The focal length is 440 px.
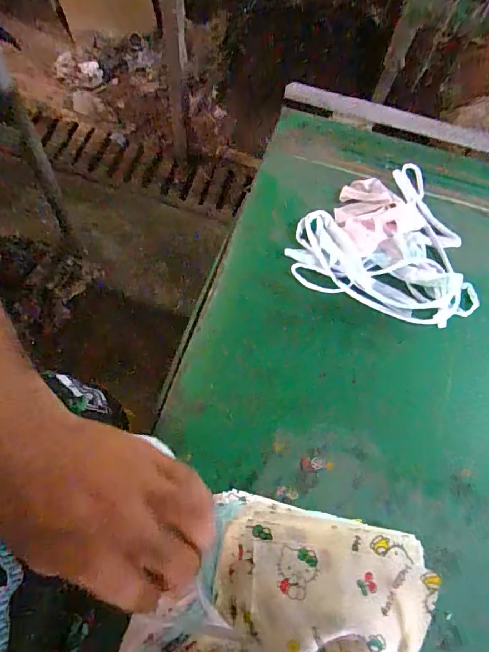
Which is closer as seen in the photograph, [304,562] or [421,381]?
[304,562]

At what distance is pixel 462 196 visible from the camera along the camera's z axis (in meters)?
0.787

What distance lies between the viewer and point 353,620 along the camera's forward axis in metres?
0.261

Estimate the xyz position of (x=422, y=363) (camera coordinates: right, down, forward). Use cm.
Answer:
(26.4, 5.6, 66.0)

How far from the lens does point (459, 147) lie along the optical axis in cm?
83.1

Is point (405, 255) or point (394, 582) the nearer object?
point (394, 582)

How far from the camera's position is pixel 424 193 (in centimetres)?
77.6

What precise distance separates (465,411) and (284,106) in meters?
0.645

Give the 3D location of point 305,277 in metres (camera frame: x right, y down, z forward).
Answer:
(0.098, -0.079, 0.717)

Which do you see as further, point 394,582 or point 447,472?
point 447,472

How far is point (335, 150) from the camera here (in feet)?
2.658

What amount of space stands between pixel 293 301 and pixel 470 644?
0.497 meters

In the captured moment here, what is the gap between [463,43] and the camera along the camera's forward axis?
1038mm

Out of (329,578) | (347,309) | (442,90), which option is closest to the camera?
(329,578)

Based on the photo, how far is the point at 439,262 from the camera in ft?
2.348

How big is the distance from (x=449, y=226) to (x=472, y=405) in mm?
307

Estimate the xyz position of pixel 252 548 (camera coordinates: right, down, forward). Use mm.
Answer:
(5, 137, 272)

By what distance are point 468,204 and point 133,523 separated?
778 mm

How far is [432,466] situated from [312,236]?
0.389m

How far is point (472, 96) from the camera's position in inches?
44.84

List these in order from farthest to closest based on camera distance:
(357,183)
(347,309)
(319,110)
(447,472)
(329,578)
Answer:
(319,110), (357,183), (347,309), (447,472), (329,578)

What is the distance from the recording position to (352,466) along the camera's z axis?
606mm

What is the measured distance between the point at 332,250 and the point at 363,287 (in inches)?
3.12
